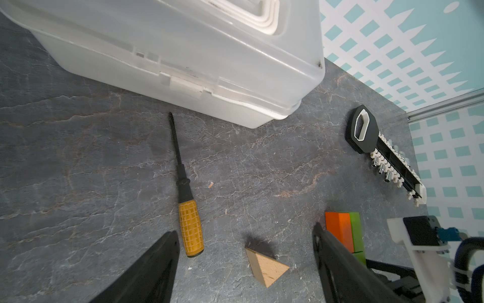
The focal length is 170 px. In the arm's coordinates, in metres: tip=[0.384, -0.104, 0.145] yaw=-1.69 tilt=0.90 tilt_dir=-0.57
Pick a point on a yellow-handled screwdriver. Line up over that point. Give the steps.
Yellow-handled screwdriver: at (190, 224)
Where the gripper would land: (196, 225)
Error right in the picture ≈ -0.007 m
Error up in the picture ≈ 0.001 m
Picture right, in the arm's axes = (cos(yaw), sin(yaw)) = (cos(-1.69), sin(-1.69)) = (-0.119, -0.993)
Picture up, in the arm's axes = (-sin(yaw), cos(yaw)) = (0.993, -0.119)
Move = error right × picture right + error up × picture up = -0.007 × (-0.119, -0.993) + 0.001 × (0.993, -0.119) = (0.002, 0.007) m
Goal = tip + move = (0.384, -0.104) + (0.002, 0.007) = (0.386, -0.097) m
Length of the move = √(0.002² + 0.007²) = 0.007 m
Lined up already (within 0.02 m)? 0.007 < 0.02, so yes
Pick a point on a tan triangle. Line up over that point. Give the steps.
Tan triangle: at (268, 269)
Where the gripper would land: (196, 225)
Error right in the picture ≈ 0.090 m
Error up in the picture ≈ -0.051 m
Picture right, in the arm's axes = (cos(yaw), sin(yaw)) = (cos(-1.69), sin(-1.69)) = (-0.119, -0.993)
Picture up, in the arm's axes = (-sin(yaw), cos(yaw)) = (0.993, -0.119)
Move = error right × picture right + error up × picture up = 0.090 × (-0.119, -0.993) + (-0.051) × (0.993, -0.119) = (-0.061, -0.083) m
Goal = tip + move = (0.384, -0.104) + (-0.061, -0.083) = (0.323, -0.187) m
Length of the move = √((-0.061)² + (-0.083)²) = 0.103 m
Lined up already (within 0.02 m)? 0.103 ≥ 0.02, so no
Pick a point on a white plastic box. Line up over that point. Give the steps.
White plastic box: at (229, 59)
Where the gripper would land: (196, 225)
Error right in the picture ≈ -0.007 m (measured parallel to the ground, though from here the point appears right of the landing spot)
Error up in the picture ≈ 0.131 m
Picture right, in the arm's axes = (cos(yaw), sin(yaw)) = (cos(-1.69), sin(-1.69)) = (-0.119, -0.993)
Picture up, in the arm's axes = (-sin(yaw), cos(yaw)) = (0.993, -0.119)
Move = error right × picture right + error up × picture up = -0.007 × (-0.119, -0.993) + 0.131 × (0.993, -0.119) = (0.131, -0.009) m
Goal = tip + move = (0.384, -0.104) + (0.131, -0.009) = (0.515, -0.113) m
Length of the move = √(0.131² + (-0.009)²) = 0.131 m
Lined up already (within 0.02 m)? 0.131 ≥ 0.02, so no
